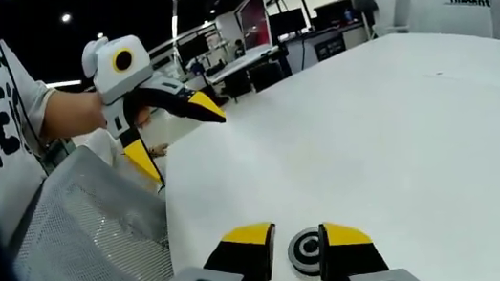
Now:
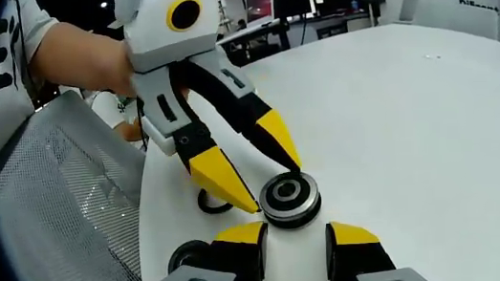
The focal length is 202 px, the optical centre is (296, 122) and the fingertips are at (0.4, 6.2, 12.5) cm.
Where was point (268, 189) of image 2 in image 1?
[295, 245]
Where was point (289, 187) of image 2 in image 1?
[312, 244]
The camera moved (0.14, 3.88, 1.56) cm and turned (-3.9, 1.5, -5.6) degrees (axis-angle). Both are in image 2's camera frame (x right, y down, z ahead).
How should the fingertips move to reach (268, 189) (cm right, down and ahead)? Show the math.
In image 1: (295, 245)
Lens distortion: too large to triangulate
Estimated depth ≈ 13.7 cm
Right of the camera ≈ -2.0 cm
Down from the camera ≈ 4.7 cm
Offset = (right, down, depth) − fingertips = (-2.0, 4.7, 13.7) − (0.4, 6.2, 12.5) = (-2.4, -1.5, 1.2) cm
Would the fingertips close on that exact spot? maybe
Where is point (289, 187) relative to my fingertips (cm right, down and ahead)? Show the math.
In image 1: (312, 244)
Lens distortion: too large to triangulate
Estimated depth ≈ 13.6 cm
Right of the camera = (x − centre x) × depth ÷ focal length = (289 − 296) × 13.6 ÷ 202 = -0.5 cm
Down from the camera = (y − centre y) × depth ÷ focal length = (187 − 122) × 13.6 ÷ 202 = 4.4 cm
Offset = (right, down, depth) − fingertips = (-0.5, 4.4, 13.6) − (0.4, 6.2, 12.5) = (-0.9, -1.8, 1.1) cm
Would the fingertips close on that exact spot? maybe
